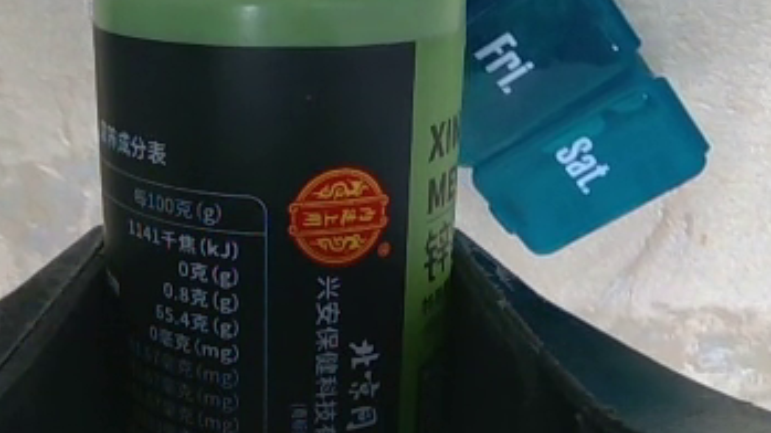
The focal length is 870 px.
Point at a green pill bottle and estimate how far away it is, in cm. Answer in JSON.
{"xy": [279, 9], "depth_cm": 9.5}
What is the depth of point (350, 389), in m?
0.11
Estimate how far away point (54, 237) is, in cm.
21.1
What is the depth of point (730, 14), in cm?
17.2
